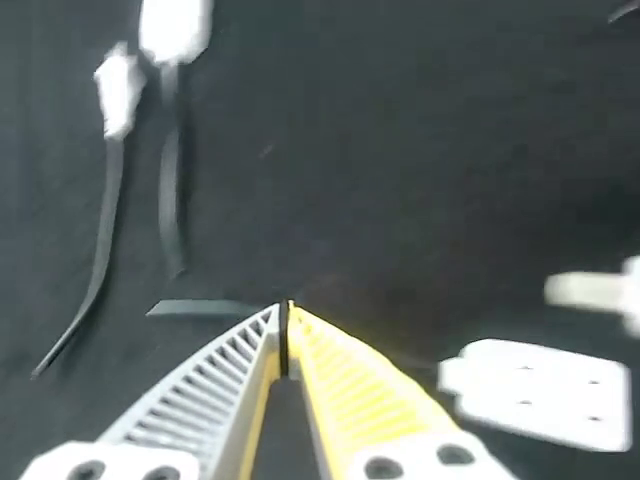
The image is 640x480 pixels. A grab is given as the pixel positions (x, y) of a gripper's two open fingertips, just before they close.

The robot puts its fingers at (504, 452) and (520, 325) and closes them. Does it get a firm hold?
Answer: Yes

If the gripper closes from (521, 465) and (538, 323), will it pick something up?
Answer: Yes

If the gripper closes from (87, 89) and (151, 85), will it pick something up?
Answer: Yes

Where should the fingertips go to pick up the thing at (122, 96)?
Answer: [[86, 99], [149, 91]]

